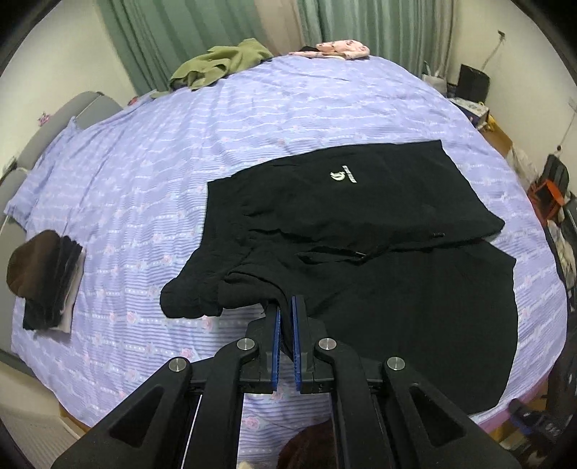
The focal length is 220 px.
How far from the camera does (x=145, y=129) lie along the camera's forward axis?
2.249ft

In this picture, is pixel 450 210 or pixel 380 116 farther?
pixel 380 116

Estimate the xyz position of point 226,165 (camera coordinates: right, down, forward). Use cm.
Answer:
(-12.4, -16.8, 43.5)

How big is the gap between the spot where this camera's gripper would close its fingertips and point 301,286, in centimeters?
14.8

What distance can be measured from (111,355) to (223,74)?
1.17 m

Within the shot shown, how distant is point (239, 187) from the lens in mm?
378

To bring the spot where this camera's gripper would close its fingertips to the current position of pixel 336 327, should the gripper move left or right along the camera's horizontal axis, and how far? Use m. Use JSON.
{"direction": "right", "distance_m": 0.062}

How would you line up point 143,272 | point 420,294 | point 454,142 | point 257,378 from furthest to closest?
point 454,142 > point 143,272 > point 420,294 > point 257,378

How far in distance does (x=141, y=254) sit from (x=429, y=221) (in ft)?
1.67

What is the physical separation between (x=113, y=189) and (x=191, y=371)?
0.68 metres

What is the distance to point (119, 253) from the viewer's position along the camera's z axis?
0.38m

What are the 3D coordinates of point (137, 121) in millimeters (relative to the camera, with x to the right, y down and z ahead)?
(-744, -628, 807)

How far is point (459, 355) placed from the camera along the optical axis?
0.20m

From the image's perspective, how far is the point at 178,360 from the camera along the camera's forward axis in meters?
0.07

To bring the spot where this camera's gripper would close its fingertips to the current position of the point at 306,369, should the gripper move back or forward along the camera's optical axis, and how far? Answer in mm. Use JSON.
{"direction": "back", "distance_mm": 63}

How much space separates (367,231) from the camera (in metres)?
0.29

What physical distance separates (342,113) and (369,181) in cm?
26.1

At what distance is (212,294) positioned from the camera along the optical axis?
5.92 inches

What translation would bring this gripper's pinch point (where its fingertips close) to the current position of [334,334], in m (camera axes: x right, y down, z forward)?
(0.058, 0.071, 0.117)

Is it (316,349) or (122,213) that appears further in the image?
(122,213)

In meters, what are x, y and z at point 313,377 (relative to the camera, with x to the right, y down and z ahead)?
(0.009, 0.044, 0.064)

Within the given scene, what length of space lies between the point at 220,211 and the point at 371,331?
295mm

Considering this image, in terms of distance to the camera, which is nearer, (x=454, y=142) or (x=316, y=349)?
(x=316, y=349)

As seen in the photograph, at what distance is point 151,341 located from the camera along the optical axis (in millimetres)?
286

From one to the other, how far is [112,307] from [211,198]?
29.9cm

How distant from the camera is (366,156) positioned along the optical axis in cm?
39.3

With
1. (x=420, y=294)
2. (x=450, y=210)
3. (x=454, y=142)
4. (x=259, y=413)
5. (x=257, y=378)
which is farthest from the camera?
(x=454, y=142)
